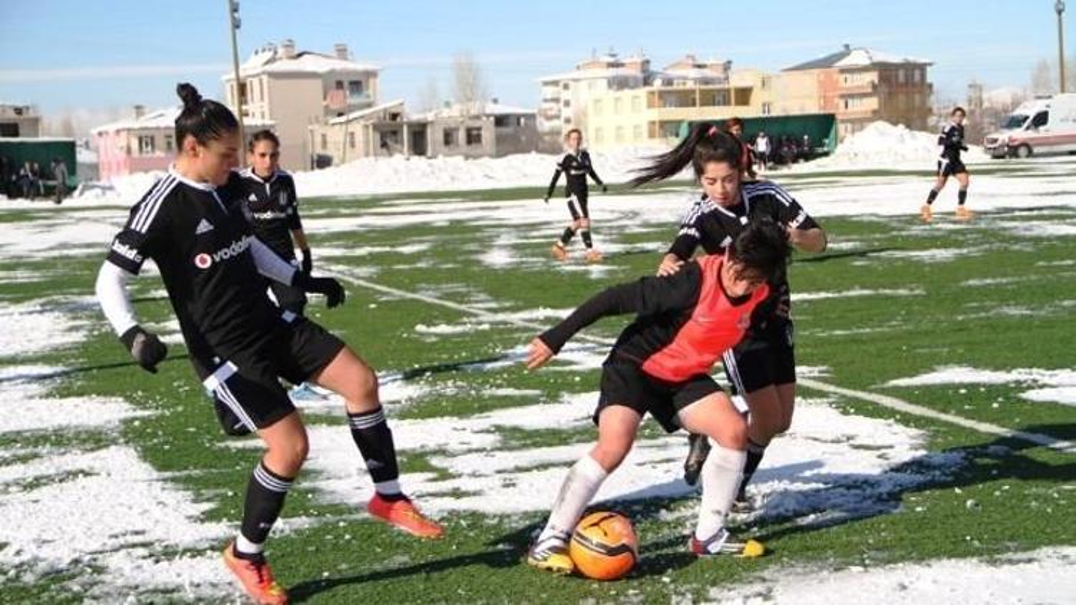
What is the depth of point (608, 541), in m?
5.621
